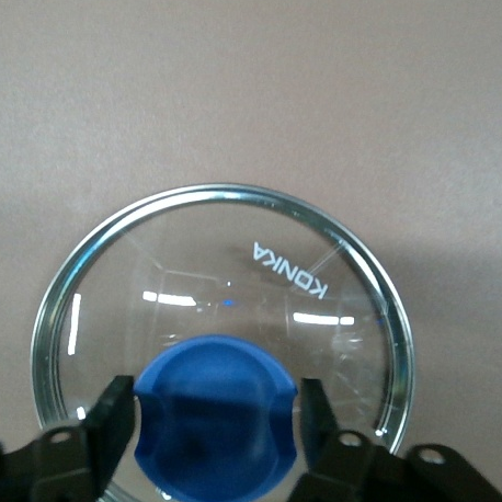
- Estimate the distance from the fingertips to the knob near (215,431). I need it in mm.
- 16 mm
